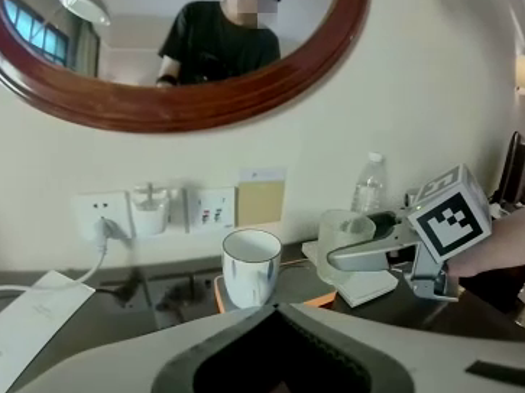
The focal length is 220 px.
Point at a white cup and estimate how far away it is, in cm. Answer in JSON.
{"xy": [249, 250], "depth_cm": 30.6}
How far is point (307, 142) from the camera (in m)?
0.444
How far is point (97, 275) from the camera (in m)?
0.314
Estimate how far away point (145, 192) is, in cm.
29.3
